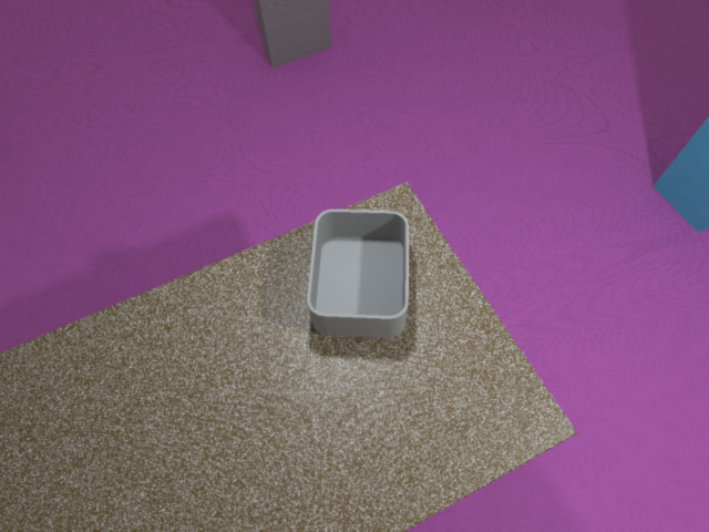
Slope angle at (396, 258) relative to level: 0°
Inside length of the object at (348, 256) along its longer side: 22.5 cm
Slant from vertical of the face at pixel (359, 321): 2°
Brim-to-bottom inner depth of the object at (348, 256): 9.6 cm
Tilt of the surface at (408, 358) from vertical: 90°
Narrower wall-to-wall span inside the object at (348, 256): 17.7 cm
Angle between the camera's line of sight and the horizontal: 62°
